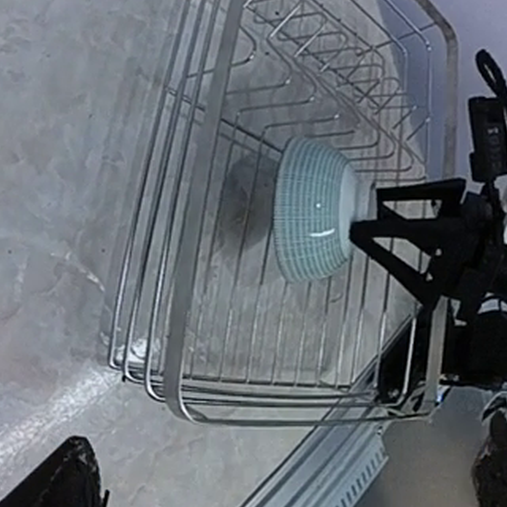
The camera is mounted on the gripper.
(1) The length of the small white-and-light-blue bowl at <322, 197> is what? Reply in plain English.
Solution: About 94 mm.
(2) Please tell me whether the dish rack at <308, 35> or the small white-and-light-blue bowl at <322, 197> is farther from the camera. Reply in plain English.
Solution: The dish rack is deeper.
